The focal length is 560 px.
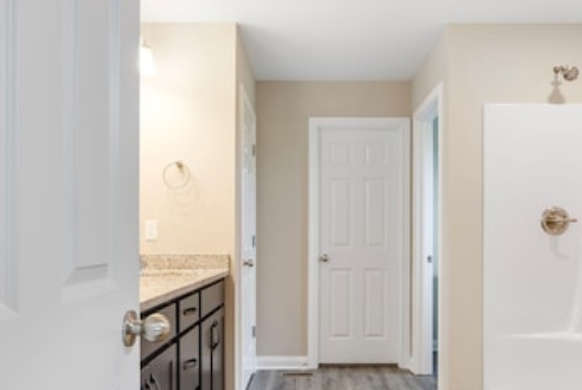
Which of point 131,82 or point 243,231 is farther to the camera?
point 243,231

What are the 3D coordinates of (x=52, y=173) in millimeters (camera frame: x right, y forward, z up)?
(-294, 702, 25)

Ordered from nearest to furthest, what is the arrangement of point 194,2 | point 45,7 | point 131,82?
point 45,7, point 131,82, point 194,2

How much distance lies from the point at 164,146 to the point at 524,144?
2.16 m

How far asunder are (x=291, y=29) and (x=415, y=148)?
1.54 m

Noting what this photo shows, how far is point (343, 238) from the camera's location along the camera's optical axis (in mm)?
4625

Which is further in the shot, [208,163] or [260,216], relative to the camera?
[260,216]

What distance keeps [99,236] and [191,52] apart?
2733 mm

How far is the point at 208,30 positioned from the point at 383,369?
288 centimetres

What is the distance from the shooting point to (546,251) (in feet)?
10.8

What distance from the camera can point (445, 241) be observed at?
3.38 metres

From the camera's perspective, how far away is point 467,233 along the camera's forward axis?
10.9ft

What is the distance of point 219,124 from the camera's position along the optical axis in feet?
11.1

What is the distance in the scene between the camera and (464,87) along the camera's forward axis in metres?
3.37

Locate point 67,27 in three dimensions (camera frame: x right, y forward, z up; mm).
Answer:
(-296, 766, 220)

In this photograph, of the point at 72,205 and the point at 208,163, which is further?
the point at 208,163

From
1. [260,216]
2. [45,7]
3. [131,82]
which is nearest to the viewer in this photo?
[45,7]

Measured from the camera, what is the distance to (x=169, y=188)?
3359 millimetres

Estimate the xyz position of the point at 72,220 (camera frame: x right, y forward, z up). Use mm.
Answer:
(-295, 764, -35)

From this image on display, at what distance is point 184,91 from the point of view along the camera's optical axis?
3.39 meters

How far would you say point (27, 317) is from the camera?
624 millimetres

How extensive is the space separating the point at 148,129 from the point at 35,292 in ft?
9.26

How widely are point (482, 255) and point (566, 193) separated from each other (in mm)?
629
